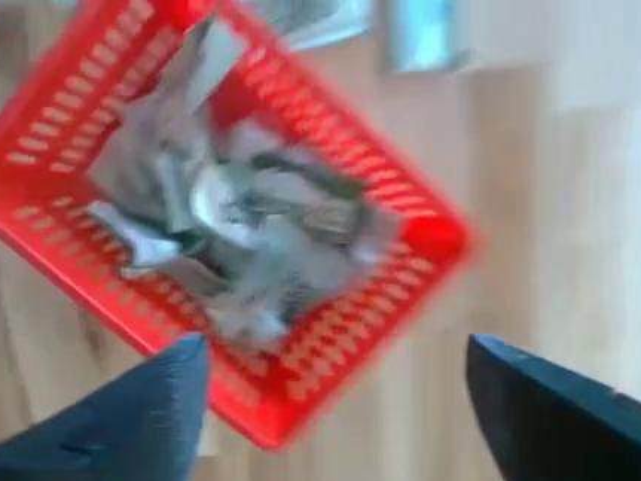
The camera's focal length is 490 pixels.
Operator: To grab the red perforated plastic basket at 24,186, do I steer left or right?
A: left B: right
Robot: A
Operator: So how far away from us is the red perforated plastic basket at 24,186 in this picture?
A: 9 centimetres B: 19 centimetres
Robot: B
Operator: How far up or down in the gripper frame must the TCP shift to be aligned with the red perforated plastic basket at 24,186?
A: 2 centimetres down B: 2 centimetres up
Robot: B
